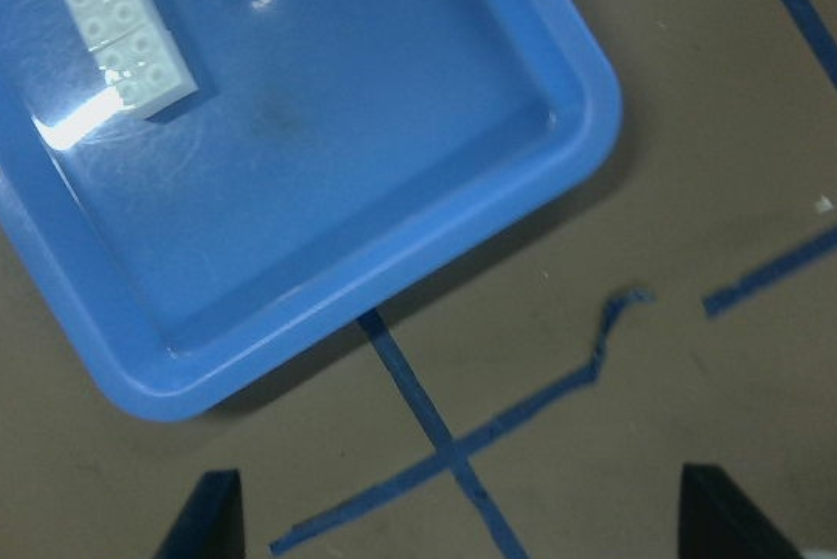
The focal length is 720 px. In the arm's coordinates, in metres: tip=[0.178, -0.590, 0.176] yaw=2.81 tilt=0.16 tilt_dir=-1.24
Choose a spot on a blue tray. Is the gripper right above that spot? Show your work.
Blue tray: at (403, 76)
Spot straight below the gripper: (468, 360)
Error right in the image ≈ -0.029 m
Error up in the image ≈ 0.134 m
Image right, in the arm's axes = (cos(yaw), sin(yaw)) = (cos(2.81), sin(2.81)) = (-0.946, 0.326)
Image up, in the arm's axes = (-sin(yaw), cos(yaw)) = (-0.326, -0.946)
Move = error right * image right + error up * image up = -0.029 * (-0.946, 0.326) + 0.134 * (-0.326, -0.946) = (-0.016, -0.136) m
Target = tip + move = (0.178, -0.590) + (-0.016, -0.136) = (0.162, -0.726) m
Length of the move = sqrt((-0.016)^2 + (-0.136)^2) = 0.137 m
Lined up (within 0.02 m)? 0.137 >= 0.02, so no
